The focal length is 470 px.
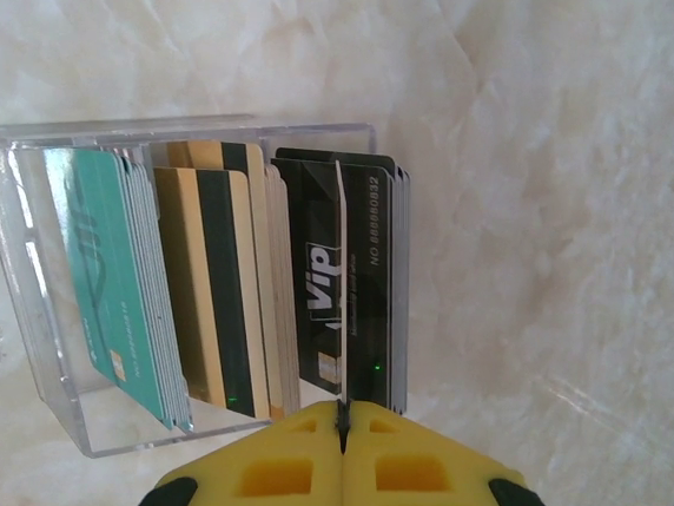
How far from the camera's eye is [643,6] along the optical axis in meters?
0.263

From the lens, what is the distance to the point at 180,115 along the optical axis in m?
0.177

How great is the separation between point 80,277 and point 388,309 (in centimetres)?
10.9

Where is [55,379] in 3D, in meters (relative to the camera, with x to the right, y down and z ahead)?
(-0.111, 0.050, 0.183)

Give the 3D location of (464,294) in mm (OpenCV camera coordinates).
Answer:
(74, 24, 266)

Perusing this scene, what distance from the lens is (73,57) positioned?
0.158 metres

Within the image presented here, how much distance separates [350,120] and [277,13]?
53 millimetres

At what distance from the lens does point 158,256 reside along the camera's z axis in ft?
0.441

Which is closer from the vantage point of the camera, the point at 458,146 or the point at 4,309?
the point at 4,309

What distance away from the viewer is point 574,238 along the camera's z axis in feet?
0.963

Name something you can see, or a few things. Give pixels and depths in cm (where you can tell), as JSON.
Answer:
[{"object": "thin card", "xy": [341, 283], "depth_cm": 15.3}, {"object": "clear tray", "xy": [35, 319]}]

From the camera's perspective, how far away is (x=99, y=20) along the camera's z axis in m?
0.158

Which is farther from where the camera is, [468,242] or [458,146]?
[468,242]

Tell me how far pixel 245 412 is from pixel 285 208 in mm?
75

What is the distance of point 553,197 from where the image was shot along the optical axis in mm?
275

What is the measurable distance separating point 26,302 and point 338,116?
0.144 meters

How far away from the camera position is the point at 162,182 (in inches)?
5.50
